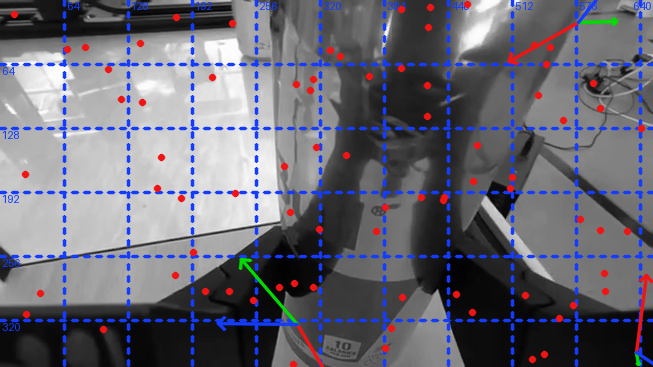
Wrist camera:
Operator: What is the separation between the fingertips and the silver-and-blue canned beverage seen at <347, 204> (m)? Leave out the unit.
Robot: 0.043
